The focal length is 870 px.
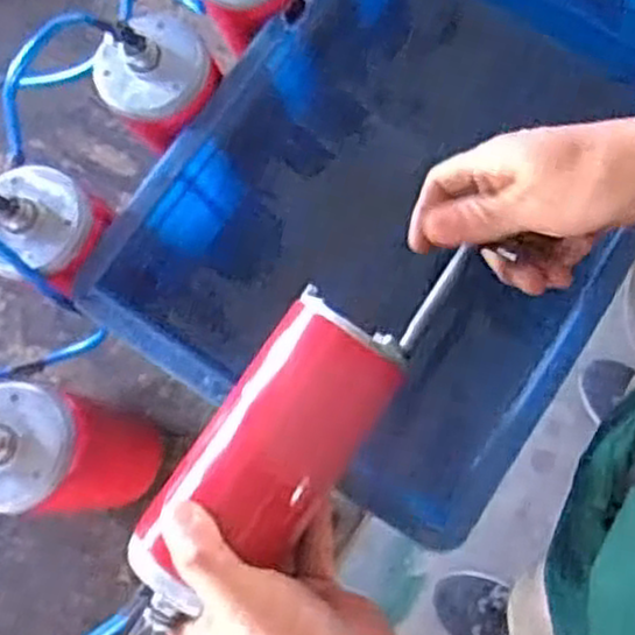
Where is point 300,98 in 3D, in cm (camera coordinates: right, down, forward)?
(-1.2, -16.6, 64.5)

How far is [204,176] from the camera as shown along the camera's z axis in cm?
62.5

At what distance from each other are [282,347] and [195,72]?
216mm

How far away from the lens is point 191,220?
636 mm

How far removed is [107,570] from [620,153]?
49.1 centimetres

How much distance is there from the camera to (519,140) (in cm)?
48.7

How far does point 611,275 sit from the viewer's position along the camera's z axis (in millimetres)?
534

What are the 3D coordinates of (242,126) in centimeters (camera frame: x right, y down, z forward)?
(-5.1, -13.7, 61.7)

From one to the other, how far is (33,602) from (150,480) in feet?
0.403

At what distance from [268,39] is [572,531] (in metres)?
0.381

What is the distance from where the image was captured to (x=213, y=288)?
66.8cm

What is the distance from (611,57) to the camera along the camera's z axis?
630mm

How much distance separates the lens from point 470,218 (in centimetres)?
48.1

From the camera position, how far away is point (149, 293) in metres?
0.637

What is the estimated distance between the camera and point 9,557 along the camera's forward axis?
2.321 feet

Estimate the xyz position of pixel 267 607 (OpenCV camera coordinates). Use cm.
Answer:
(-2.2, 14.0, 44.9)
